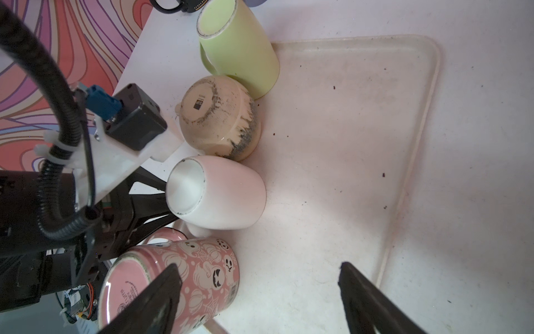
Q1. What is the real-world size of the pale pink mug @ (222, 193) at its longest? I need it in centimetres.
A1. Probably 12 cm.

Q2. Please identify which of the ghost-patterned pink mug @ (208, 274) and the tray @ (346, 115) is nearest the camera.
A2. That's the ghost-patterned pink mug.

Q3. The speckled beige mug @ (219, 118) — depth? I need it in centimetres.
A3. 21 cm.

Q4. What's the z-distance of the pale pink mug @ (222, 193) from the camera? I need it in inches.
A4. I'd say 7 in.

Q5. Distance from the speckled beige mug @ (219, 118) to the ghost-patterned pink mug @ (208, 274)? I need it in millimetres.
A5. 155 mm

